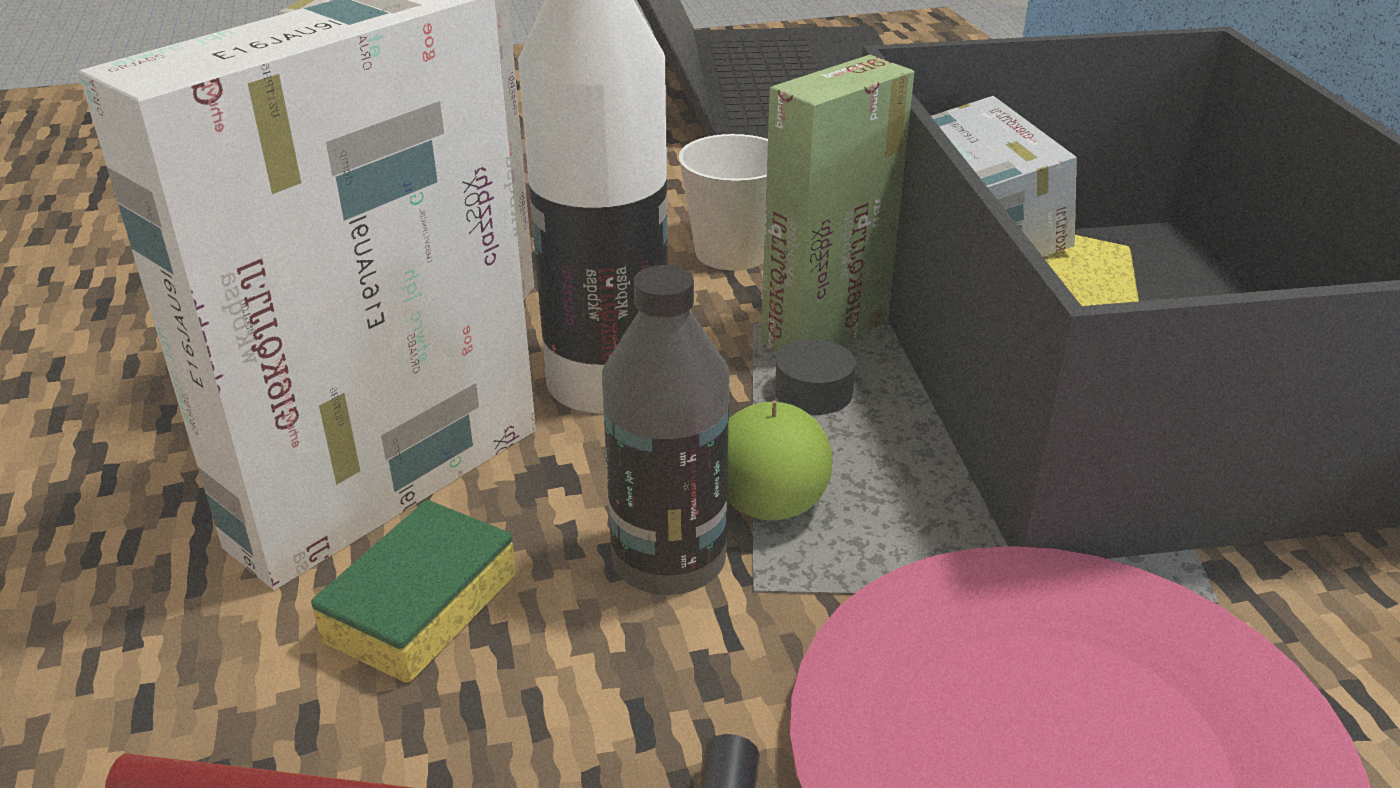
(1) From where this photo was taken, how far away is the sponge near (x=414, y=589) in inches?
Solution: 25.3
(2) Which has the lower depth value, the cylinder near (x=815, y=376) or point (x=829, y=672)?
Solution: point (x=829, y=672)
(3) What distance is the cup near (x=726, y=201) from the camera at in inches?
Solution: 37.2
